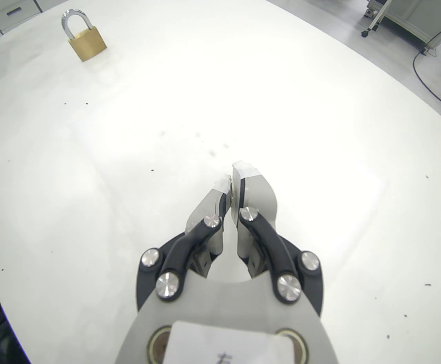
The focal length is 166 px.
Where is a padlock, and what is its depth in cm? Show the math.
Position in the image: (86, 44)
Endpoints: (67, 10), (95, 55)
Span in pixels = √((95 - 67)² + (55 - 10)²) = 53 px
Physical span ≈ 6.5 cm
Distance = focal length · physical span / span in pixels = 166 · 6.5 / 53 = 20.4 cm
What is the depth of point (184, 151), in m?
0.18
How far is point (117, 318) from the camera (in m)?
0.12
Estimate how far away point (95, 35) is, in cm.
22.8
